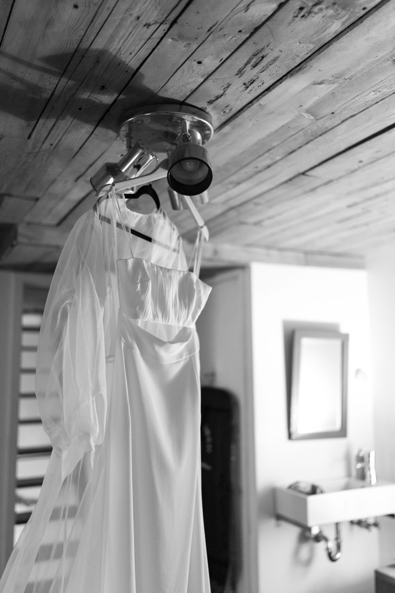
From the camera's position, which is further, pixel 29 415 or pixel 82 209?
pixel 29 415

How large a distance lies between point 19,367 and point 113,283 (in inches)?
62.3

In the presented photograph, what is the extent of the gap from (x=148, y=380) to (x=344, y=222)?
56.2 inches

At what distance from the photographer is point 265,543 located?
102 inches

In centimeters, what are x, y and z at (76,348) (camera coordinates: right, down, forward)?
(-29, 12, 122)

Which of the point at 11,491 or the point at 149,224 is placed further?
the point at 11,491

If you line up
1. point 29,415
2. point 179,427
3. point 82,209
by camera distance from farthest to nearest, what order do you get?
point 29,415 → point 82,209 → point 179,427

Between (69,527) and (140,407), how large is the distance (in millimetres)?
321

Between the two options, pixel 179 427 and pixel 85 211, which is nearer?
pixel 179 427

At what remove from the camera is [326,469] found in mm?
2805

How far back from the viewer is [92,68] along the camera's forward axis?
113cm

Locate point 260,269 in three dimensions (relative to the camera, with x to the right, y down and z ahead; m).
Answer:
(0.35, -0.14, 2.80)

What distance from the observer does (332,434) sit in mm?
2812

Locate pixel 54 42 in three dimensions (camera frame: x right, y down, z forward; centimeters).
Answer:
(-29, -52, 105)

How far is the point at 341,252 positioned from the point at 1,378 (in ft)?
6.65

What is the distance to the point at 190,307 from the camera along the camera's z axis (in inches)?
58.1

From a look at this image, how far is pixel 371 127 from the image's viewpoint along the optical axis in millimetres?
1453

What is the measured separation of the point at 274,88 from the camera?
1233 millimetres

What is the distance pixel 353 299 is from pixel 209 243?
39.0 inches

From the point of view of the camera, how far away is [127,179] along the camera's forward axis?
1.38 metres

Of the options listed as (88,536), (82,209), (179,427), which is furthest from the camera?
(82,209)

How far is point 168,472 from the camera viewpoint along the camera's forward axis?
53.0 inches

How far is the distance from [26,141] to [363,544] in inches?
106
